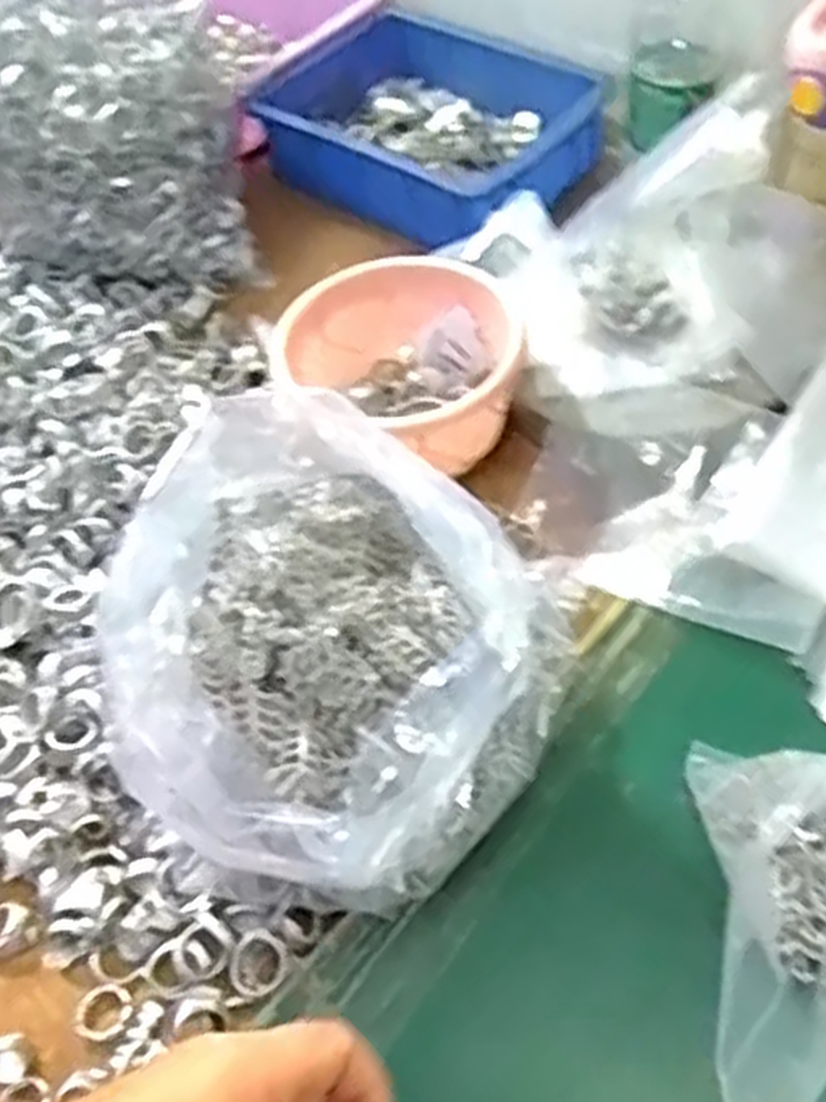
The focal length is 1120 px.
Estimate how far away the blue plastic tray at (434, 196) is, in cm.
88.8
